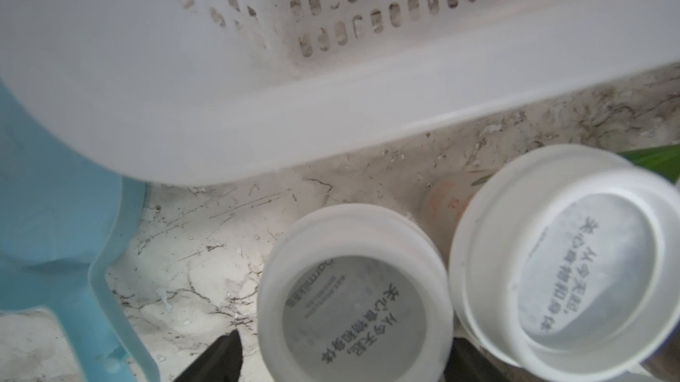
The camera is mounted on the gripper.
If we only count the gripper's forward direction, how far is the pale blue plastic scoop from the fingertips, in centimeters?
7.5 centimeters

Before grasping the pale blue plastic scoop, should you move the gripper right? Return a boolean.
False

